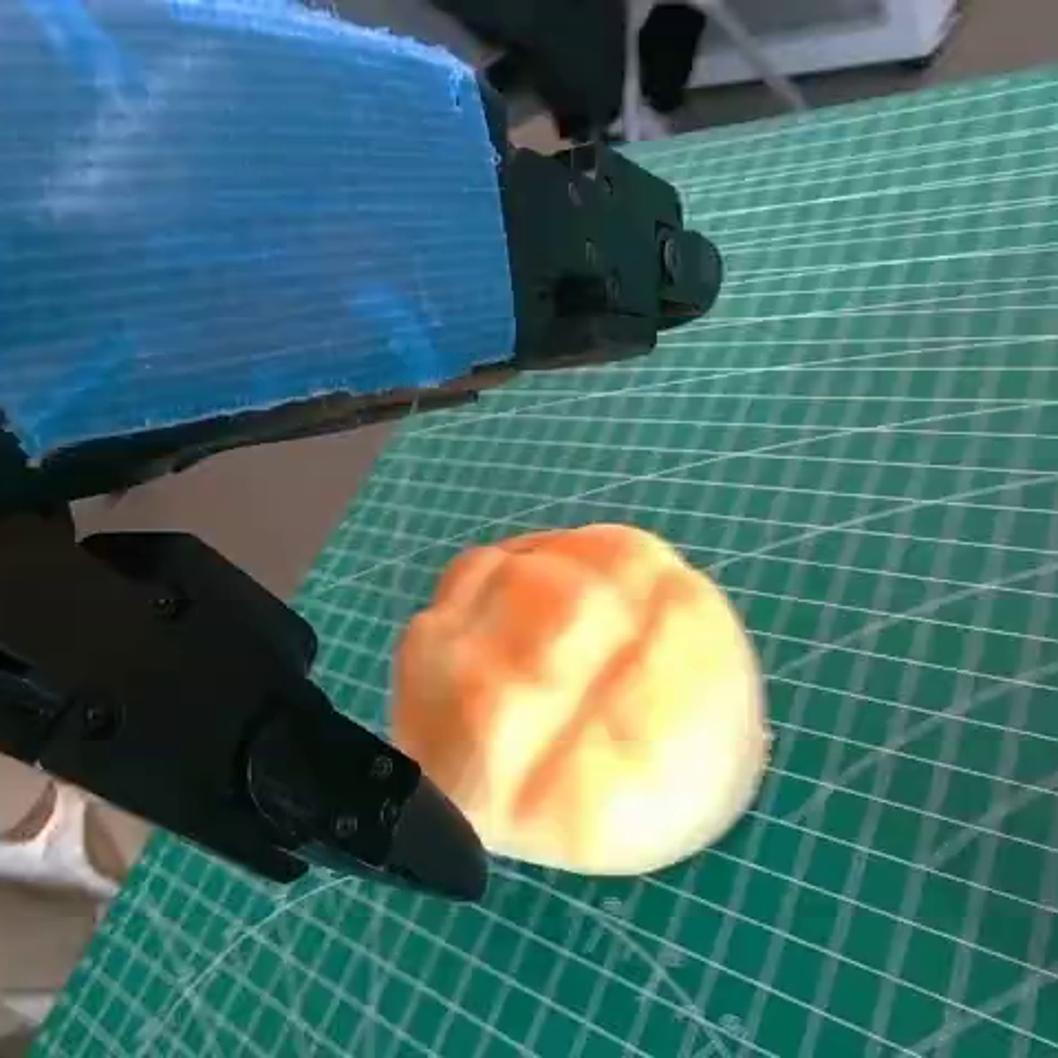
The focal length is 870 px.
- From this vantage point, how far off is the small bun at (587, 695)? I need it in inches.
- 6.2 in
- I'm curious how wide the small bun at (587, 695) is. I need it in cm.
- 7.3 cm
